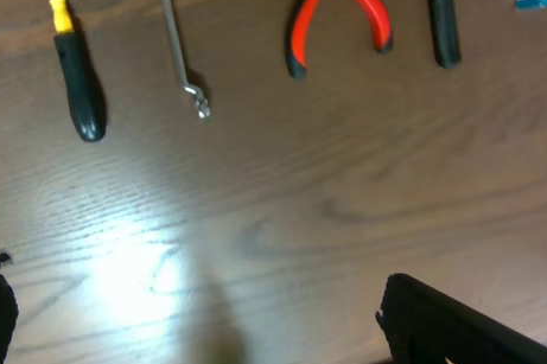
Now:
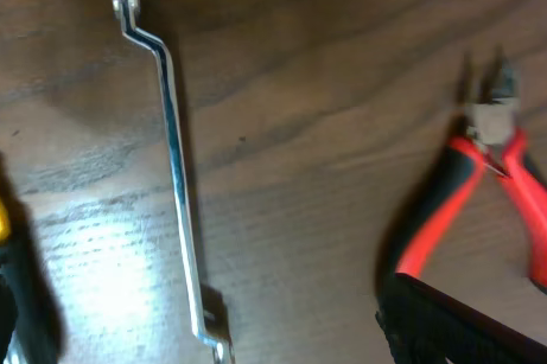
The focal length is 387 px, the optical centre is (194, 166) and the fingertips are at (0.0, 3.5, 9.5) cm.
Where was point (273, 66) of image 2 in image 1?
out of view
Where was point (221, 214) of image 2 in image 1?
[191, 17]
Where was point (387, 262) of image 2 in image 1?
[288, 42]
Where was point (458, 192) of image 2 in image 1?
out of view
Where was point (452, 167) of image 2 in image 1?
out of view
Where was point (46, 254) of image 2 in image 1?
[94, 50]
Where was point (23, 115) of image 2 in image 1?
out of view
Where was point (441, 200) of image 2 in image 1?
out of view
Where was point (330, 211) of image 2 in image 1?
[252, 12]
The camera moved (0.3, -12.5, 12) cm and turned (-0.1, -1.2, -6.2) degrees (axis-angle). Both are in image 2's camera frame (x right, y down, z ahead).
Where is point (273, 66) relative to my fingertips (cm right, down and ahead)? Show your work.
Match in image 1: out of view, so can't triangulate
Estimated depth ≈ 13.7 cm
Right of the camera = (x - centre x) * depth / focal length = (273 - 194) * 13.7 / 387 = 2.8 cm
Down from the camera = (y - centre y) * depth / focal length = (66 - 166) * 13.7 / 387 = -3.5 cm
From the fingertips = (right, down, depth) - fingertips = (2.8, -3.5, 13.7) - (0.0, 3.5, 9.5) = (2.8, -7.0, 4.2) cm
Between the fingers? no
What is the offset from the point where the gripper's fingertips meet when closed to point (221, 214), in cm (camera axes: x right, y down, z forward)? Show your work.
Match in image 1: (191, 17)
Lens distortion: small
Corrected for the turn = (191, 17) rotated by (0.1, 1.2, 6.2) degrees = (215, 17)
Parallax in y = 17 - 214 = -197 px
Pixels from centre = 17 - 166 = -149 px
Depth = (focal length * move down - pixels from centre * move ahead) / parallax = (387 * (-12.5) - (-149) * 12) / (-197) = (-4837.5 - (-1788)) / (-197) = -3049.5 / (-197) = 15.5 cm
Right of the camera = (x - centre x) * depth / focal length = (221 - 194) * 15.5 / 387 = 1.1 cm
Down from the camera = (y - centre y) * depth / focal length = (214 - 166) * 15.5 / 387 = 1.9 cm
From the fingertips = (right, down, depth) - fingertips = (1.1, 1.9, 15.5) - (0.0, 3.5, 9.5) = (1.1, -1.6, 6.0) cm
Between the fingers? no
